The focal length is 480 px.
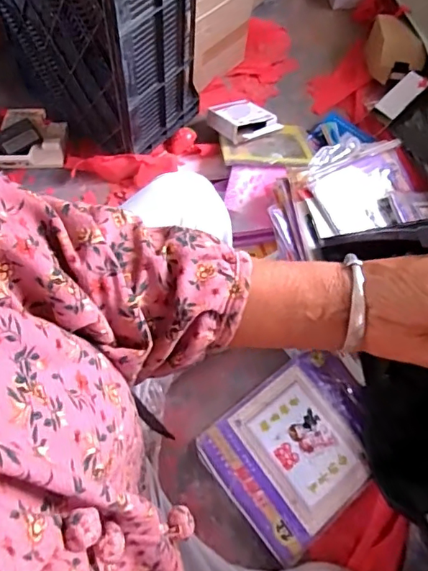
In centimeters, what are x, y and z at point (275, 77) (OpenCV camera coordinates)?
(16.6, -55.2, 123.8)

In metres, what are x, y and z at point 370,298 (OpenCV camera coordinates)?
(0.091, 0.005, 0.309)

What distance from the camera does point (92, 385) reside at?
0.895 ft

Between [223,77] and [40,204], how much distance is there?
106.6 cm

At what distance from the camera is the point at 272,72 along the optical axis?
1239mm

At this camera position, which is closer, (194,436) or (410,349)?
(410,349)

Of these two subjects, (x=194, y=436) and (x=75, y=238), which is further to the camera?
(x=194, y=436)

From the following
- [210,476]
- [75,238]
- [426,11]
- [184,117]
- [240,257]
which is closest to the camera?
[75,238]

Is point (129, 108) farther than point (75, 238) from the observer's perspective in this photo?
Yes

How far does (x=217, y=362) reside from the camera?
0.949 metres

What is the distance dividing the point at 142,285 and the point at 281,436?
0.640 metres

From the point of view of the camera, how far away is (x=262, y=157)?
1024 mm

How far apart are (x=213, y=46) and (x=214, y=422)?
0.834 m

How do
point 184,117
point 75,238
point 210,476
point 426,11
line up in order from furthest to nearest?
1. point 426,11
2. point 184,117
3. point 210,476
4. point 75,238

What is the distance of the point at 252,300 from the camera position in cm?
31.8

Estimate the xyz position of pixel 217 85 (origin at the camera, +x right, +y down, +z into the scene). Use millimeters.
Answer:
(12, -523, 1207)

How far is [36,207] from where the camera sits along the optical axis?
0.278 metres

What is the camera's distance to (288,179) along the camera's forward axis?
0.918 meters

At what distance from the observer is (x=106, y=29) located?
0.727 metres

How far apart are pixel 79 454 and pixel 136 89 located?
790 mm

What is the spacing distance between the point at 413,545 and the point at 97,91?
0.908 m

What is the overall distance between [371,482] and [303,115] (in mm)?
793

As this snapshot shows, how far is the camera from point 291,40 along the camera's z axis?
126.2 cm
